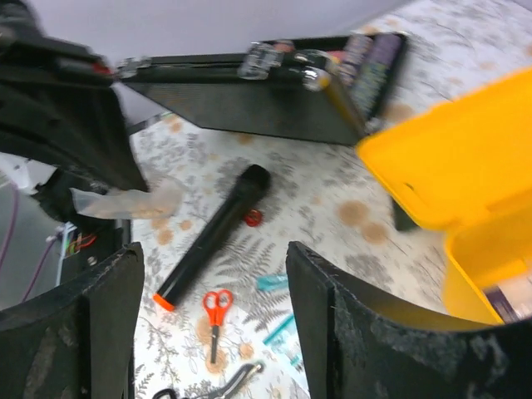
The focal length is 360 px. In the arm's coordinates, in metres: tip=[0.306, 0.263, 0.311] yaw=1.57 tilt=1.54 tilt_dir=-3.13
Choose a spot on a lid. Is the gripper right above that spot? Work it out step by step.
Lid: pixel (464, 162)
Where the gripper would land: (329, 387)
Error right in the picture: about 0.183 m
Error up in the picture: about 0.178 m
Picture right, in the arm's axes = (cos(yaw), sin(yaw)) = (cos(1.57), sin(1.57)) = (0.001, 1.000)
Picture up, in the arm's axes = (-sin(yaw), cos(yaw)) = (-1.000, 0.001)
Move = error right * picture right + error up * picture up = 0.183 * (0.001, 1.000) + 0.178 * (-1.000, 0.001) = (-0.178, 0.183) m
Target = tip + move = (0.306, 0.263) + (-0.178, 0.183) = (0.128, 0.446) m
Length of the move = sqrt((-0.178)^2 + 0.183^2) = 0.255 m
Lined up (within 0.02 m)? 0.255 >= 0.02, so no
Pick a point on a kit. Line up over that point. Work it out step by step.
Kit: pixel (300, 91)
Where the gripper would land: (329, 387)
Error right in the picture: about 0.045 m (measured in the arm's xy plane; from this camera angle, the point appears left of the landing spot)
Error up in the picture: about 0.219 m
Picture right, in the arm's axes = (cos(yaw), sin(yaw)) = (cos(1.57), sin(1.57)) = (0.001, 1.000)
Picture up, in the arm's axes = (-sin(yaw), cos(yaw)) = (-1.000, 0.001)
Move = error right * picture right + error up * picture up = 0.045 * (0.001, 1.000) + 0.219 * (-1.000, 0.001) = (-0.219, 0.045) m
Target = tip + move = (0.306, 0.263) + (-0.219, 0.045) = (0.087, 0.308) m
Length of the move = sqrt((-0.219)^2 + 0.045^2) = 0.224 m
Lined up before the move (within 0.02 m)? 0.224 >= 0.02, so no
